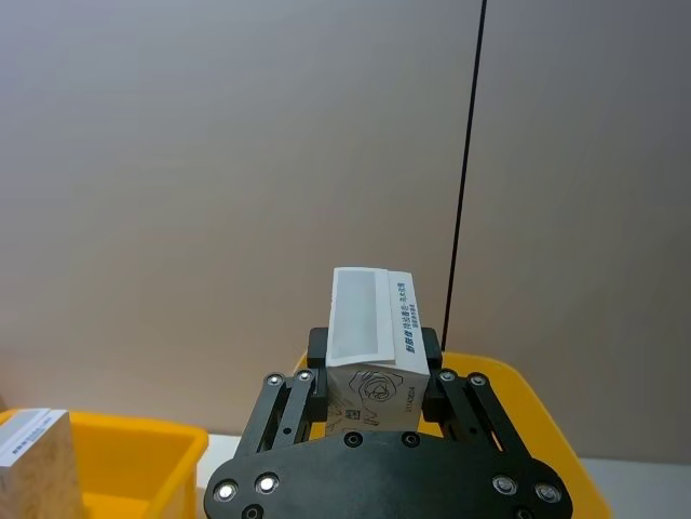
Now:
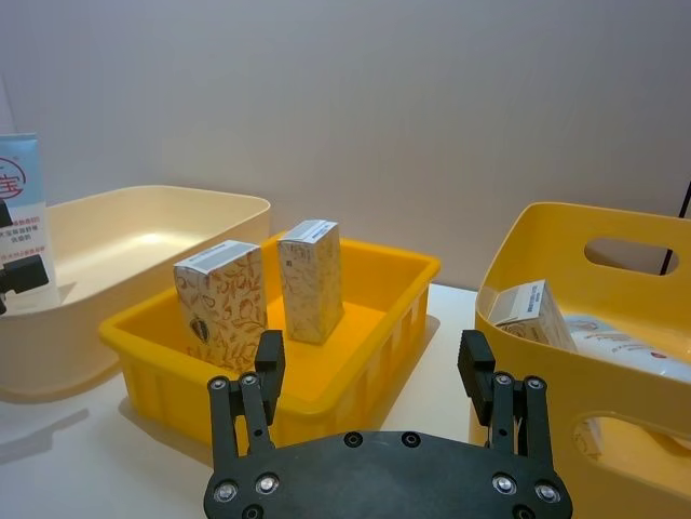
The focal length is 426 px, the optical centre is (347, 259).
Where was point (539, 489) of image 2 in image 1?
on the gripper
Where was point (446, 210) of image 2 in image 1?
[225, 354]
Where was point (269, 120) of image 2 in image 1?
out of view
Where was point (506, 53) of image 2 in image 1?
[270, 198]
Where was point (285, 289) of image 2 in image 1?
out of view
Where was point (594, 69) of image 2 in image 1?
[352, 218]
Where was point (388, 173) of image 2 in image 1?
[155, 317]
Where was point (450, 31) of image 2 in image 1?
[211, 173]
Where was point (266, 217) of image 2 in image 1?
out of view
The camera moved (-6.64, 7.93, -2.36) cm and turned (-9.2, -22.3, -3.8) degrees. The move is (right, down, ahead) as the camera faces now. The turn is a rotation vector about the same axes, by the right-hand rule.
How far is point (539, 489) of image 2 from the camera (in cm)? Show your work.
In image 1: it moves with the camera, so can't triangulate
Estimated depth ≈ 10.5 cm
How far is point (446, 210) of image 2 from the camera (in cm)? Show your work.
In image 1: (225, 354)
Lens distortion: small
Corrected for the turn = (225, 354) rotated by (9.2, 22.3, 3.8) degrees = (392, 279)
Parallax in y = 279 - 210 = 69 px
Pixels from centre = 279 - 259 = 20 px
Depth = (focal length · move down - pixels from centre · move ahead) / parallax = (426 · 7.93 - 20 · (-2.36)) / 69 = (3378.18 - (-47.2)) / 69 = 3425.38 / 69 = 49.6 cm
